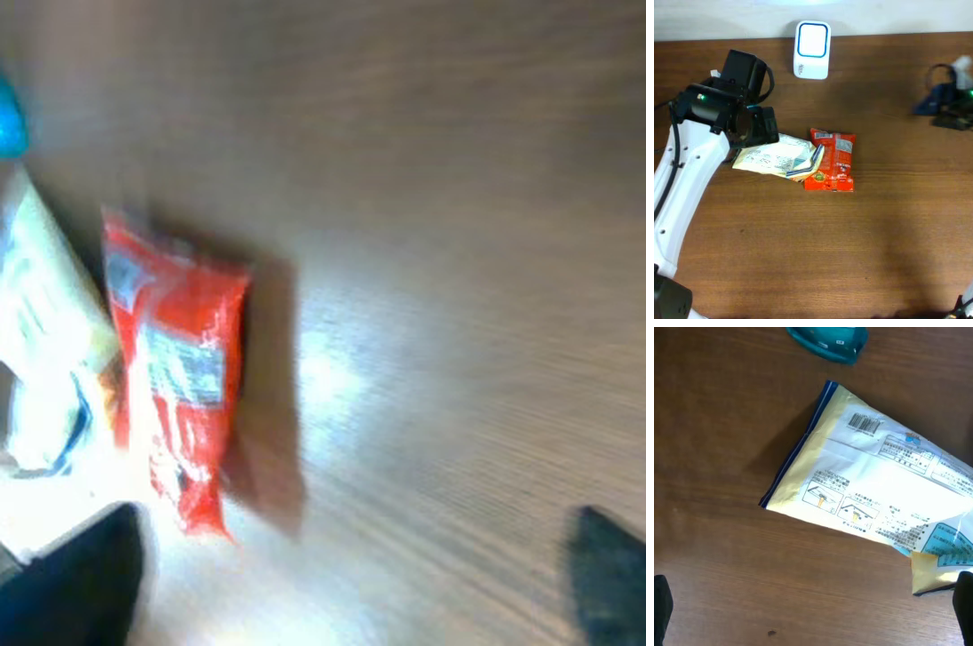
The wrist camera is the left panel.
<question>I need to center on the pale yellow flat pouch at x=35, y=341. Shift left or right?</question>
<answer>left</answer>
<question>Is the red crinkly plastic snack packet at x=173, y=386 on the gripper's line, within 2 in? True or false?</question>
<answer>false</answer>
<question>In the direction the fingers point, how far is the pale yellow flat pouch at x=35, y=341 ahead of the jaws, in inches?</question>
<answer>10.1 in</answer>
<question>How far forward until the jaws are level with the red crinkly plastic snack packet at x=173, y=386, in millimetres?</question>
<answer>151 mm</answer>
